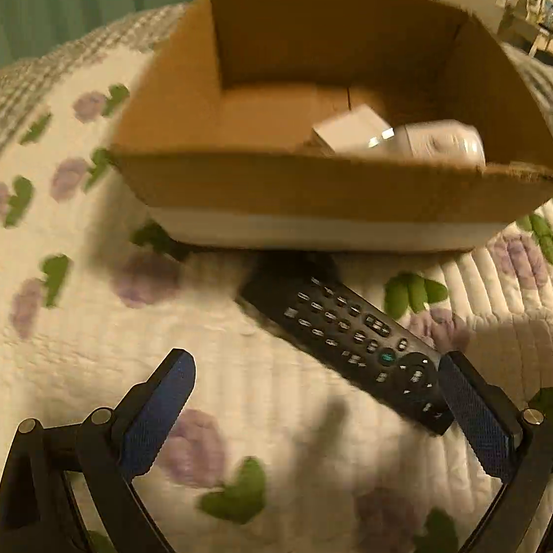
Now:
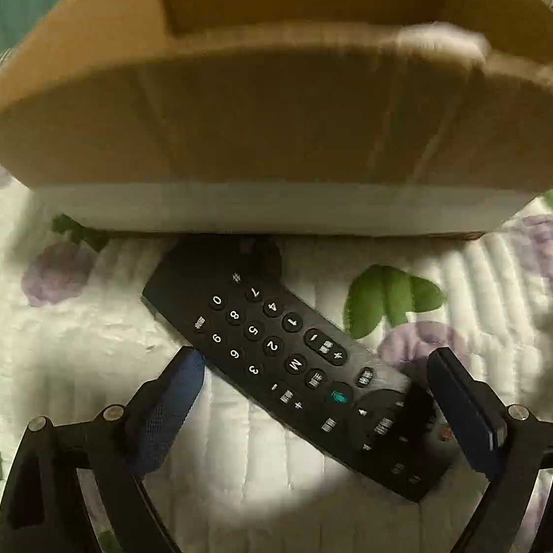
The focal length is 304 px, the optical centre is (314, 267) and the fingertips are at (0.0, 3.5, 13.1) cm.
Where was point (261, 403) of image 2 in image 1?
[334, 366]
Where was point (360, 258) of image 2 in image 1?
[390, 267]
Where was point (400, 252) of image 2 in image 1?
[416, 263]
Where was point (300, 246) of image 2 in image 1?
[349, 259]
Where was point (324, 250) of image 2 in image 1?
[367, 262]
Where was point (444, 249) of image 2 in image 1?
[447, 260]
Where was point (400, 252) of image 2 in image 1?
[417, 263]
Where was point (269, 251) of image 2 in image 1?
[329, 262]
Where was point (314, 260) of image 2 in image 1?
[360, 268]
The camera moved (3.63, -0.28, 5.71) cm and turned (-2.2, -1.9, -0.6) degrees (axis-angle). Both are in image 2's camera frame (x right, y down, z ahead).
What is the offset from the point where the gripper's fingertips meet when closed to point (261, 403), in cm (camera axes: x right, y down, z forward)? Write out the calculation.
Same point in image 1: (334, 366)
Lens distortion: noticeable, but triangulation still works here
With the camera's turn undone = (334, 366) rotated by (2.2, 1.9, 0.6) degrees = (343, 354)
Shift in x = 343 - 261 = 82 px
Pixels from centre = 343 - 314 = 29 px
Depth = (focal length · move right - pixels from centre · move ahead) / shift = (304 · 3.63 - 29 · 5.71) / 82 = (1103.52 - 165.59) / 82 = 937.93 / 82 = 11.4 cm
Right of the camera ≈ -2.2 cm
Down from the camera ≈ 5.5 cm
Offset = (right, down, depth) - fingertips = (-2.2, 5.5, 11.4) - (0.0, 3.5, 13.1) = (-2.2, 2.0, -1.7) cm
Would the fingertips close on that exact spot? maybe
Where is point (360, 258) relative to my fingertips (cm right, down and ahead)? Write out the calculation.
Same point in image 1: (390, 267)
Lens distortion: small
With the camera's turn undone = (390, 267) rotated by (2.2, 1.9, 0.6) degrees = (401, 256)
Shift in x = 401 - 360 = 41 px
Pixels from centre = 401 - 314 = 87 px
Depth = (focal length · move right - pixels from centre · move ahead) / shift = (304 · 3.63 - 87 · 5.71) / 41 = (1103.52 - 496.77) / 41 = 606.75 / 41 = 14.8 cm
Right of the camera = (x - centre x) · depth / focal length = (360 - 314) · 14.8 / 304 = 2.2 cm
Down from the camera = (y - centre y) · depth / focal length = (258 - 267) · 14.8 / 304 = -0.4 cm
Offset = (right, down, depth) - fingertips = (2.2, -0.4, 14.8) - (0.0, 3.5, 13.1) = (2.2, -3.9, 1.7) cm
Would the fingertips close on that exact spot? no
